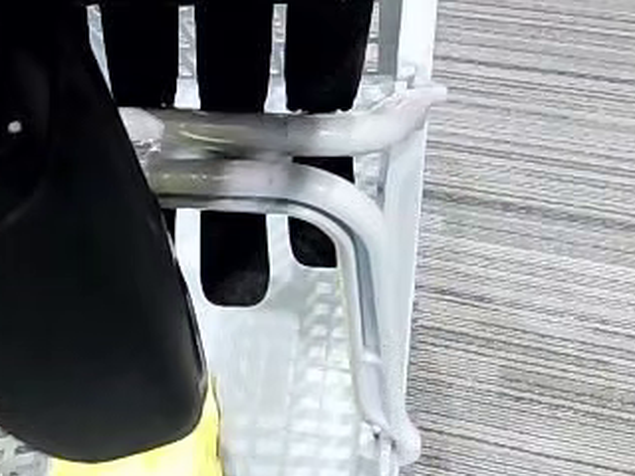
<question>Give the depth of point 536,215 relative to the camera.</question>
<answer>0.734m</answer>
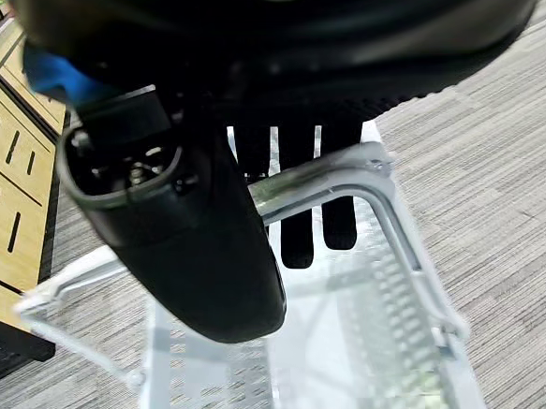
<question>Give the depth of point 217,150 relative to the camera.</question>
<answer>0.063m</answer>
